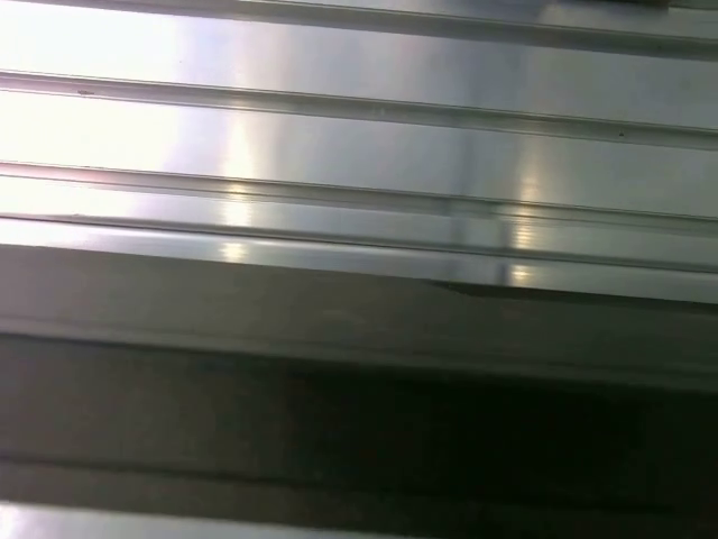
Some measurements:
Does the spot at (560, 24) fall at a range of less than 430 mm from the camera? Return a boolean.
true
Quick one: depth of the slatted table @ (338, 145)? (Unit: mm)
The slatted table @ (338, 145) sits about 203 mm away.
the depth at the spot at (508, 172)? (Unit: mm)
The spot at (508, 172) sits about 204 mm away.
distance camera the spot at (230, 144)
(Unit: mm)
Roughly 202 mm from the viewpoint.
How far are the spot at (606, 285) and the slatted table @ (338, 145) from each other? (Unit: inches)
~5.7 in
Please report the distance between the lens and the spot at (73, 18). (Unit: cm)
It's about 19.5 cm away.
